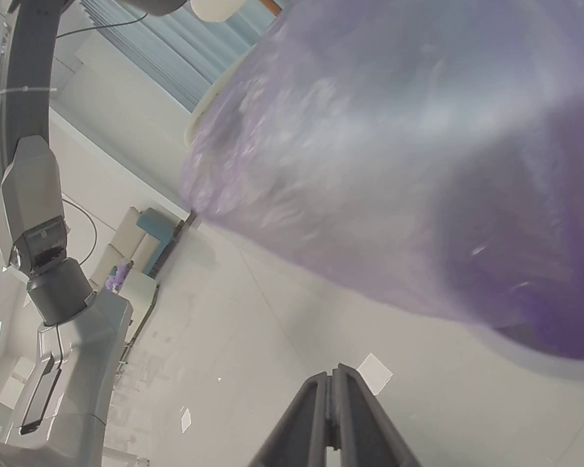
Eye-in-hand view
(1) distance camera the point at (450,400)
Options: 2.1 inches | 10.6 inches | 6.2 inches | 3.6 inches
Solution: 10.6 inches
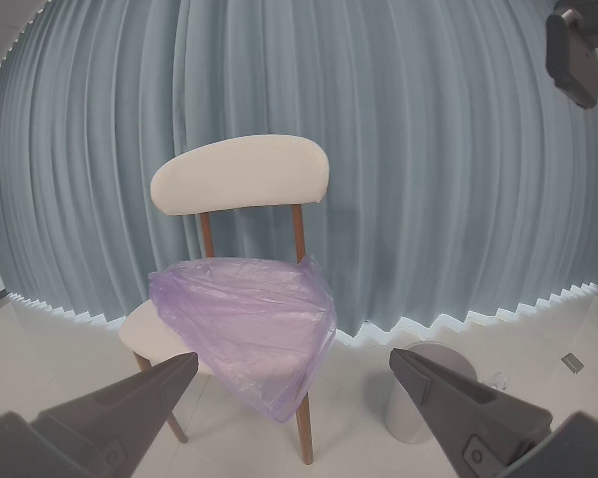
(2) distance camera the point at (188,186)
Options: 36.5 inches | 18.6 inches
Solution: 18.6 inches
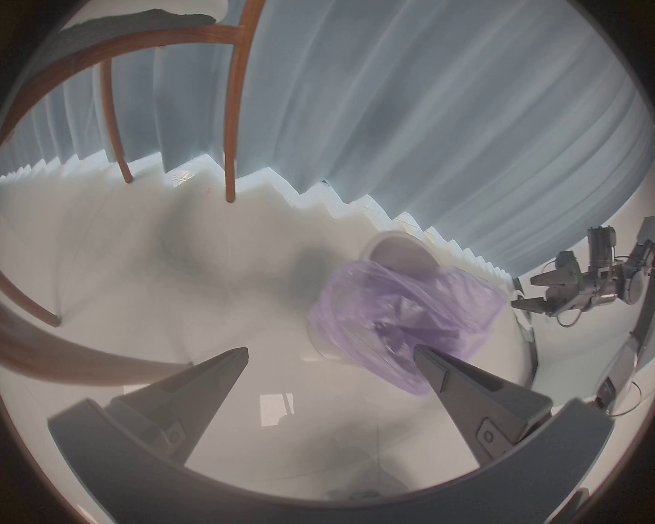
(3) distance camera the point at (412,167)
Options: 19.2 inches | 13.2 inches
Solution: 19.2 inches
